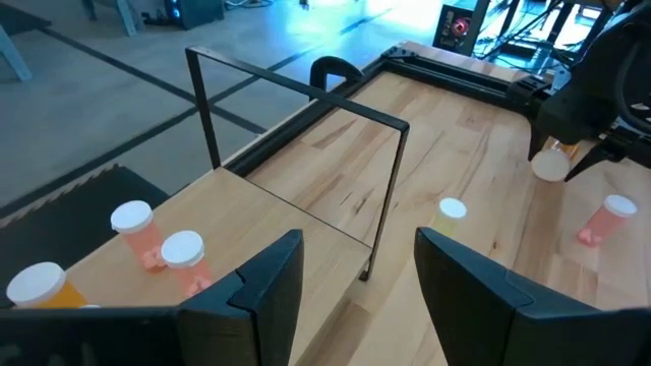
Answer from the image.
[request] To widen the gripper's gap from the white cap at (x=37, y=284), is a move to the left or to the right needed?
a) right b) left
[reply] a)
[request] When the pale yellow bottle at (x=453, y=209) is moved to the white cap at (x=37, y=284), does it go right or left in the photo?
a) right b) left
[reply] b)
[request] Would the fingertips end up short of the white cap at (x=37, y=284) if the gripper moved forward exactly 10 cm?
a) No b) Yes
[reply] a)
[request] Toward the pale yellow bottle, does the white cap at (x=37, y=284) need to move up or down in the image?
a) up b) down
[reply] a)
